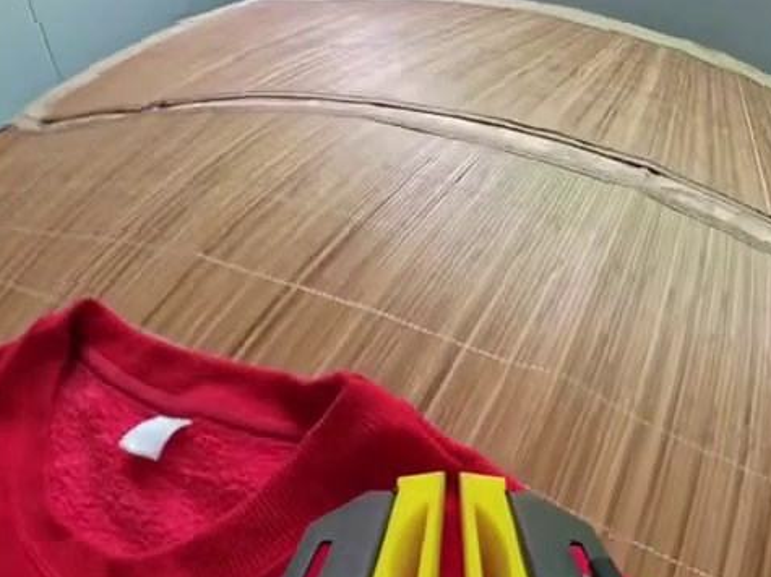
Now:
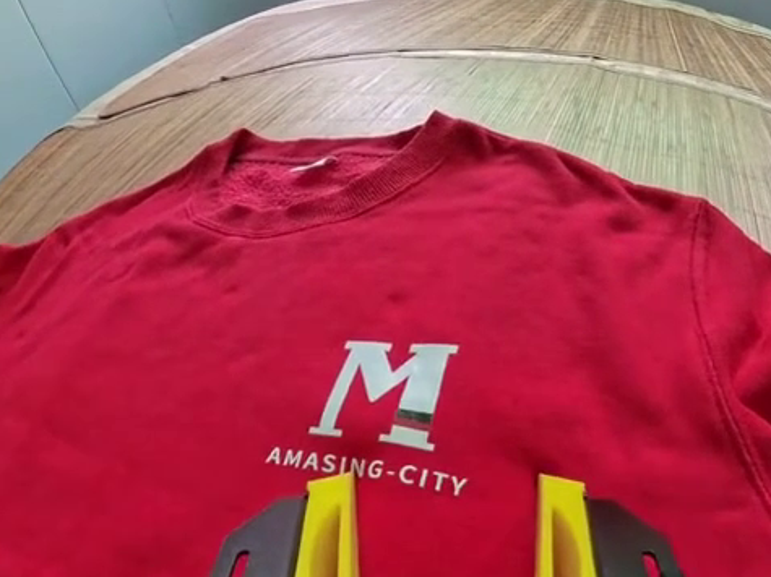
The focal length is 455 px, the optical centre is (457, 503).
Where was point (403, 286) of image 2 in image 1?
out of view
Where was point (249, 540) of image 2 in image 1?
moved
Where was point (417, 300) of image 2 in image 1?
out of view
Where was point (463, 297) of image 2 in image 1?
out of view
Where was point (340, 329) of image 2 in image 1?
out of view
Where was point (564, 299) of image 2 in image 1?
out of view
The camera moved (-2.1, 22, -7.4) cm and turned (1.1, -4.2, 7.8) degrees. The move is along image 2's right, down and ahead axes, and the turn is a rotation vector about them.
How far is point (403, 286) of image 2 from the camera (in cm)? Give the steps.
In image 1: out of view, so can't triangulate
Depth ~ 19.8 cm
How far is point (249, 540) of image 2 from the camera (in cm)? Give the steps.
In image 1: it moved, so can't triangulate
Depth ~ 9.2 cm
